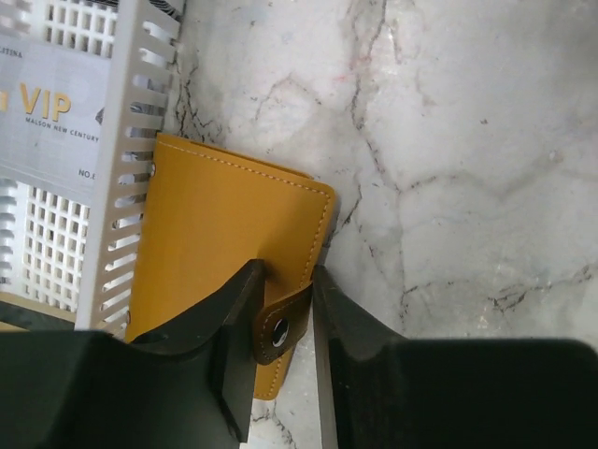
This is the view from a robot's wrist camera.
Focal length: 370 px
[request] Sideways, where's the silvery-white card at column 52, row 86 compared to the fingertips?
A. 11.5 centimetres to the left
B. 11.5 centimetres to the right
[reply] A
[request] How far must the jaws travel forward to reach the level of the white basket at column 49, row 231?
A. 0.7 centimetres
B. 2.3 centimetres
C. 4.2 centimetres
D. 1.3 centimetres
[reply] C
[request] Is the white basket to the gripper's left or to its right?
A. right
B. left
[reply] B
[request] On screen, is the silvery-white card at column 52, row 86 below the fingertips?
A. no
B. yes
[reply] A
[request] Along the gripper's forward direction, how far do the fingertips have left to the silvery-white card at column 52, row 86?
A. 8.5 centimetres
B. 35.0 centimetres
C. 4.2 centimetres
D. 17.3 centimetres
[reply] A
